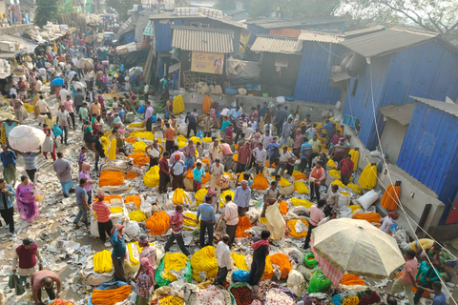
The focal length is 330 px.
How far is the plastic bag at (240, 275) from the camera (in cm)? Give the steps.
Edges: (231, 275), (249, 275)
Real size ≈ 34.3 cm
Size in the image = 249 - 231 = 18 px
Depth = focal length * real size / size in the image = 330 * 34.3 / 18 = 628.8 cm
